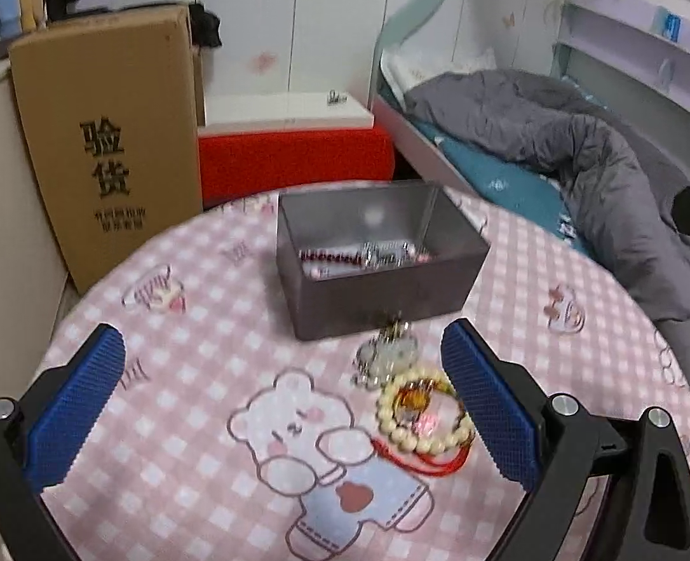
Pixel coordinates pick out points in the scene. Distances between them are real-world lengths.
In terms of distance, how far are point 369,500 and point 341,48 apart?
5.429ft

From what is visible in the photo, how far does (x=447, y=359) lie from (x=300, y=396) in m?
0.155

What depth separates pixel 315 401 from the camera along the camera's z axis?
0.824ft

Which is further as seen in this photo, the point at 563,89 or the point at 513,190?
the point at 563,89

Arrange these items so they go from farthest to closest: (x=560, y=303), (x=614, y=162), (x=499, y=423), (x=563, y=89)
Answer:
1. (x=563, y=89)
2. (x=614, y=162)
3. (x=560, y=303)
4. (x=499, y=423)

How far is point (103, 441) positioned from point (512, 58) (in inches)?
86.73

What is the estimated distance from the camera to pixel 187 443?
0.213 m

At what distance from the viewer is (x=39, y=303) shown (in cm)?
82.1

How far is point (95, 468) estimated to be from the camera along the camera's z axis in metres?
0.184

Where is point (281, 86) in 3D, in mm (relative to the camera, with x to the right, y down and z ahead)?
(-255, -810, 1492)

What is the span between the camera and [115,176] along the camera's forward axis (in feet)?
2.763

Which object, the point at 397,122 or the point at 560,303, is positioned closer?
the point at 560,303

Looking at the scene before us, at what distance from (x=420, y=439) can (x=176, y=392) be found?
16.0cm

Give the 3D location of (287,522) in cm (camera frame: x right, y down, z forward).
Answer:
(-2.6, 13.9, 19.1)

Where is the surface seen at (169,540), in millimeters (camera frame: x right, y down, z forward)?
(-86, 150, 167)

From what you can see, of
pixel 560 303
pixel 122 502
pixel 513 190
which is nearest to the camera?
pixel 122 502

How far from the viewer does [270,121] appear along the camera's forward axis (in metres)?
1.290

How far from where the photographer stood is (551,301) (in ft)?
1.128

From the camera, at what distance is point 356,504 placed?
0.205 metres

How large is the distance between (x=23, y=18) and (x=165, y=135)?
0.553 meters

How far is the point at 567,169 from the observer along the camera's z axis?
3.615 ft

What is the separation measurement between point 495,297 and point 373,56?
1528 millimetres

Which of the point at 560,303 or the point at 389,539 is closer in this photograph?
the point at 389,539
